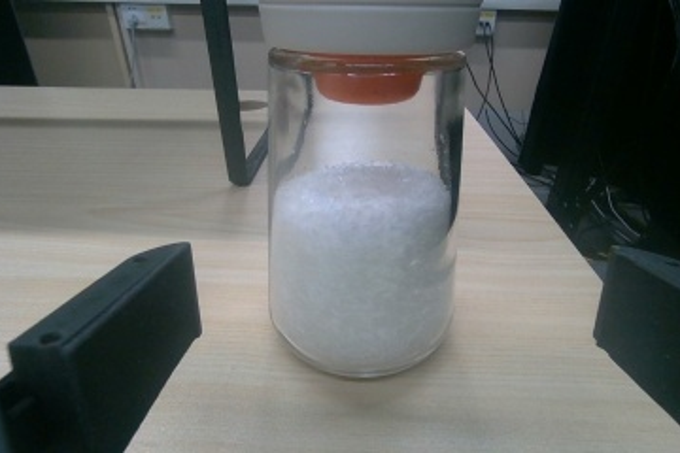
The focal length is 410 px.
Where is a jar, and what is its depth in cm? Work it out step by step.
Position in the image: (363, 246)
Opposite edges: (269, 189), (458, 189)
Size in the image = 458 - 269 = 189 px
Actual size ≈ 5.7 cm
Depth = focal length × actual size / size in the image = 410 × 5.7 / 189 = 12.4 cm
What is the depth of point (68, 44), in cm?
149.7
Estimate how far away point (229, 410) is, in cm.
13.3
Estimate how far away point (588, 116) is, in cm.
114.3
